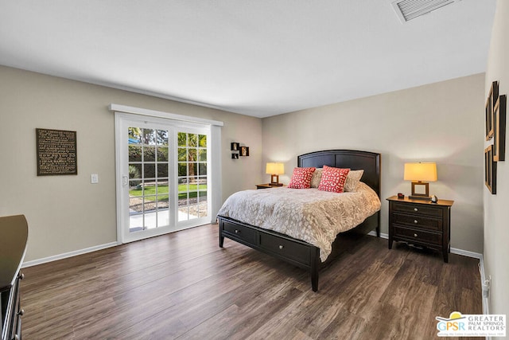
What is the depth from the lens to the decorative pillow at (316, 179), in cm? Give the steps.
Opposite edges: (319, 167), (313, 187)
Physical span across the view ≈ 36.8 cm
Apparent span = sqrt((319 - 313)^2 + (187 - 167)^2) = 21 px
Focal length ≈ 230 px
Distance from the camera = focal length * physical span / apparent span = 230 * 36.8 / 21 = 403.0 cm
